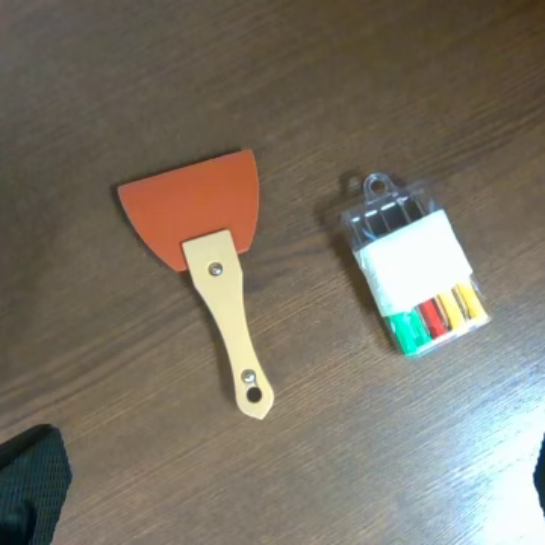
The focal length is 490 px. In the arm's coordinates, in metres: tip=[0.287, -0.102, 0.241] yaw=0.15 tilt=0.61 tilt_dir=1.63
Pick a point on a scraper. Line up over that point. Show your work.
Scraper: pixel (188, 205)
Spot straight below the gripper: (275, 384)
Error right in the image: about -0.063 m
Error up in the image: about 0.124 m
Image right, in the arm's axes = (cos(yaw), sin(yaw)) = (cos(0.15), sin(0.15)) = (0.989, 0.149)
Image up, in the arm's axes = (-sin(yaw), cos(yaw)) = (-0.149, 0.989)
Move = error right * image right + error up * image up = -0.063 * (0.989, 0.149) + 0.124 * (-0.149, 0.989) = (-0.081, 0.113) m
Goal = tip + move = (0.287, -0.102) + (-0.081, 0.113) = (0.206, 0.011) m
Distance to move = sqrt((-0.081)^2 + 0.113^2) = 0.139 m
Lined up before the move (within 0.02 m)? 0.139 >= 0.02, so no
